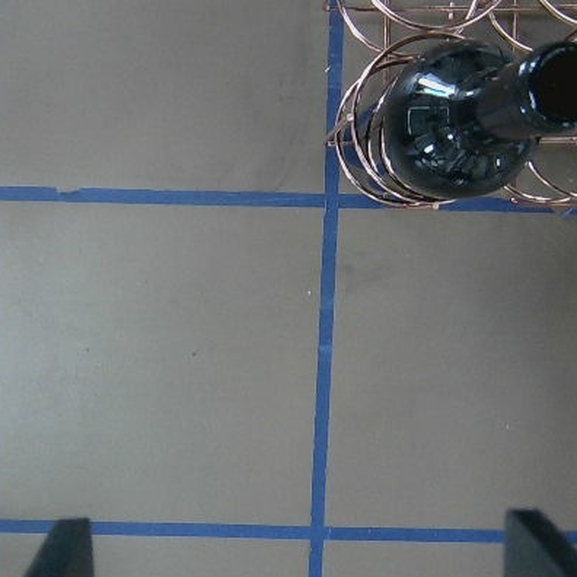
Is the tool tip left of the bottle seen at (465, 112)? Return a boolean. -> True
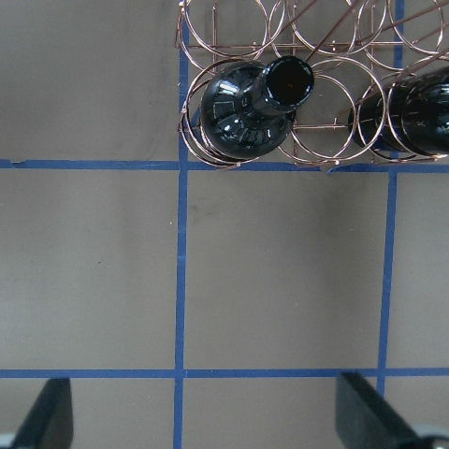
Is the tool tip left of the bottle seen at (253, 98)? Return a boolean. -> True
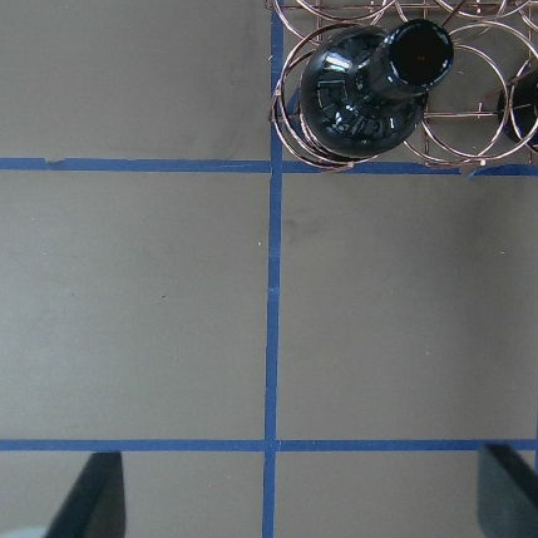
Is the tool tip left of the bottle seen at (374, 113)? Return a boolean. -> True
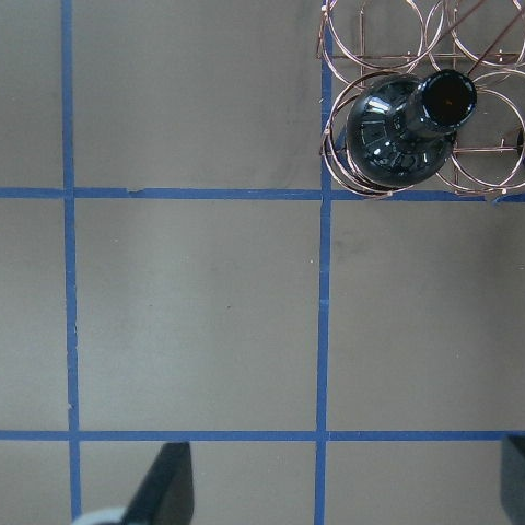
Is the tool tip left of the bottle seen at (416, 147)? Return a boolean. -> True
